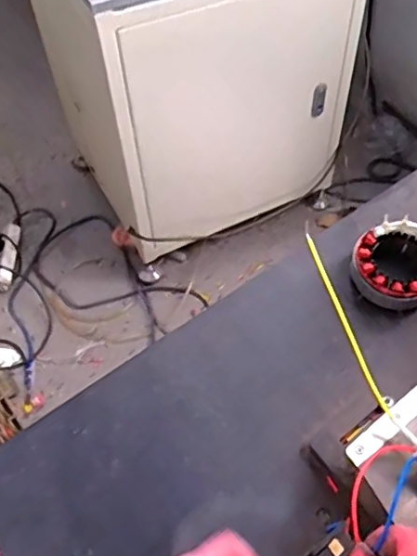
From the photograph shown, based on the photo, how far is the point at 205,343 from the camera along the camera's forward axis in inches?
21.60

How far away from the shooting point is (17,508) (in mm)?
486

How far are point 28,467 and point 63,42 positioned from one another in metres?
1.054

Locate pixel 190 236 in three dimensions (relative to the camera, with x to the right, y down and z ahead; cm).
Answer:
(-3.9, -9.8, 142.0)

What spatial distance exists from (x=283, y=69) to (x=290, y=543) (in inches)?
38.19

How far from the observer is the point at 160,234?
1.385 meters

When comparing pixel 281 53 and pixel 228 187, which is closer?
pixel 281 53

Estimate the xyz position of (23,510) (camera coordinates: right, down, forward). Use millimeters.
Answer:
(-143, 182, 485)

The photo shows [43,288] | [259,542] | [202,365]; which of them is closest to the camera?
[259,542]

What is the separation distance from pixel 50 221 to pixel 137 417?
47.21 inches

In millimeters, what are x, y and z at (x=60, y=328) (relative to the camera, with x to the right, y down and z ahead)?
(-346, 120, 1471)

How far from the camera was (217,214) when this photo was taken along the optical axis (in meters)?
1.415

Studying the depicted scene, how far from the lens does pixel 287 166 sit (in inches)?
54.85

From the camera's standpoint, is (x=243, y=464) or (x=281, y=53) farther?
(x=281, y=53)

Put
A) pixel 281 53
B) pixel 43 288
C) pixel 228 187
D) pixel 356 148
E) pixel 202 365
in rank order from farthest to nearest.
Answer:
pixel 356 148 > pixel 43 288 > pixel 228 187 > pixel 281 53 > pixel 202 365

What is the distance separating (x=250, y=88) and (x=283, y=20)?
0.145 m

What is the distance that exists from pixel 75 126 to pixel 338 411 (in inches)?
45.37

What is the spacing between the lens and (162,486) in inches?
19.30

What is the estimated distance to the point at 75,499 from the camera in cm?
48.8

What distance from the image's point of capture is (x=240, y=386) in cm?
53.4

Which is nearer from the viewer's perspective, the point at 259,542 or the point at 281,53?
the point at 259,542

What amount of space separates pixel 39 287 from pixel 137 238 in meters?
0.307

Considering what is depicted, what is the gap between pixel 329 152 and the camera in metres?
1.424
